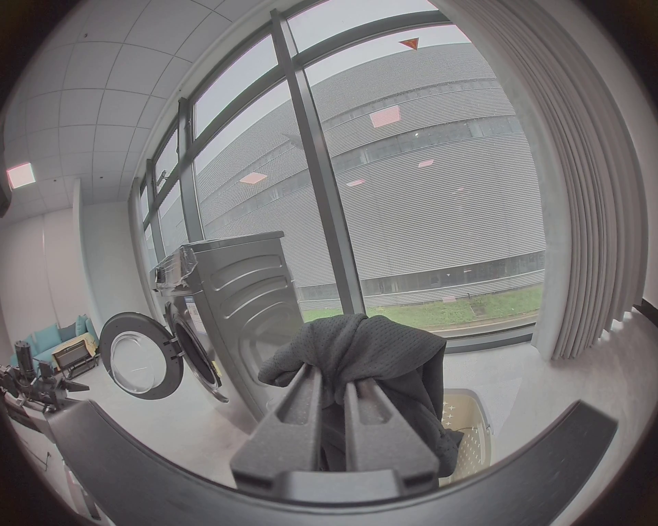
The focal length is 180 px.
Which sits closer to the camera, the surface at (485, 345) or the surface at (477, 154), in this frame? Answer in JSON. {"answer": "surface at (477, 154)"}
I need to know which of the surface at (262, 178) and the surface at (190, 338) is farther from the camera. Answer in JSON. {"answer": "surface at (262, 178)"}
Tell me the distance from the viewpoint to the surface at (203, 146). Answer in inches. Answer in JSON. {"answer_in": 53.6}
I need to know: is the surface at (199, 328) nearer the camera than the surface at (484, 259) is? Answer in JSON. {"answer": true}
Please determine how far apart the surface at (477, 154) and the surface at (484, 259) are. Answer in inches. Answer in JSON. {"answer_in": 20.5}
